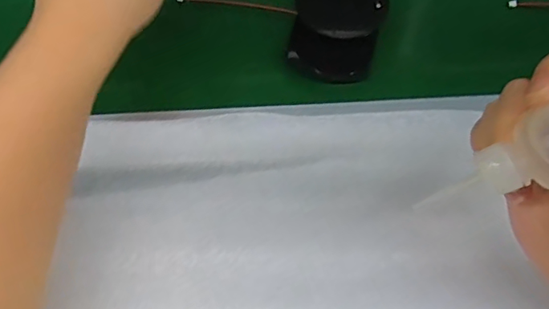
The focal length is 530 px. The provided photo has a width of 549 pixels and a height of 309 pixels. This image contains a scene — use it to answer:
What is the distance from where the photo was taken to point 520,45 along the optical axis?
69.4cm

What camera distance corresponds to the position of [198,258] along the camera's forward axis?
1.034 feet

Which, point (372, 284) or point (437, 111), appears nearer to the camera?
point (372, 284)

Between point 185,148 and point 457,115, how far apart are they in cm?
17.6

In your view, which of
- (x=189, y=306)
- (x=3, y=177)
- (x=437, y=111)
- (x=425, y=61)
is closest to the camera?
(x=3, y=177)

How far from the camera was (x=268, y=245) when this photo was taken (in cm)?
31.5

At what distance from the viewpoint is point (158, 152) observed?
1.131 ft

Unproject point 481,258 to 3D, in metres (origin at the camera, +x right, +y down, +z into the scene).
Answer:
(0.120, 0.060, 0.310)

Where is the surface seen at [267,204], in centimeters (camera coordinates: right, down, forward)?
(-0.4, 3.0, 32.3)

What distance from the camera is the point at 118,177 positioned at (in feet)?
1.106

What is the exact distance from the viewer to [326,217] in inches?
12.55

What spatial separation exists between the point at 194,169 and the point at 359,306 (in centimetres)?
12.9

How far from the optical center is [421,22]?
876 mm

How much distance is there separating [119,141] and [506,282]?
0.252 metres

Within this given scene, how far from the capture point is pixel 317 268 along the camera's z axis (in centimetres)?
31.0

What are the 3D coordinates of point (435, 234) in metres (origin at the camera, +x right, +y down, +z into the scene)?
(0.094, 0.047, 0.313)

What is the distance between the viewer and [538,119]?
20.9 cm

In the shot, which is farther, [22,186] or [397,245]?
[397,245]

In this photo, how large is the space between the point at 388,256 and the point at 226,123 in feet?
0.436

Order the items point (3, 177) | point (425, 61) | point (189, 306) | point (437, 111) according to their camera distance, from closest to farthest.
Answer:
point (3, 177), point (189, 306), point (437, 111), point (425, 61)

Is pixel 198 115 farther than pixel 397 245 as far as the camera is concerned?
Yes

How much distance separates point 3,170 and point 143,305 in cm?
11.9

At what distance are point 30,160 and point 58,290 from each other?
105 mm
